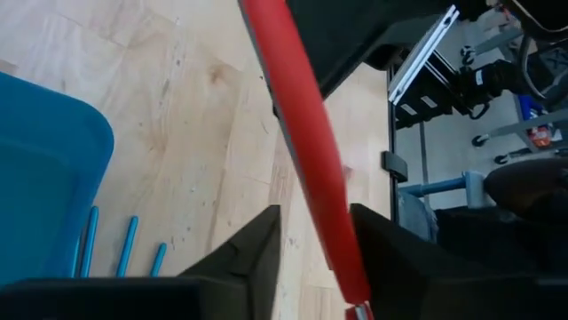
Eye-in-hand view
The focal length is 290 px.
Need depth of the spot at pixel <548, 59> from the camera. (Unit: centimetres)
The spot at pixel <548, 59> lies at roughly 49.0 centimetres from the camera.
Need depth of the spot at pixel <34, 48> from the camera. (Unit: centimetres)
The spot at pixel <34, 48> lies at roughly 17.5 centimetres from the camera.
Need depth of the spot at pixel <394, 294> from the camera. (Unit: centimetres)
The spot at pixel <394, 294> lies at roughly 7.1 centimetres from the camera.
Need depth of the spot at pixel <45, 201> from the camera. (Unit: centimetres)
The spot at pixel <45, 201> lies at roughly 16.0 centimetres from the camera.
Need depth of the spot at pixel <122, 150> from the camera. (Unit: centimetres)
The spot at pixel <122, 150> lies at roughly 19.2 centimetres from the camera.
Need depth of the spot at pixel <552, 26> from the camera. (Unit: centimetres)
The spot at pixel <552, 26> lies at roughly 11.8 centimetres from the camera.
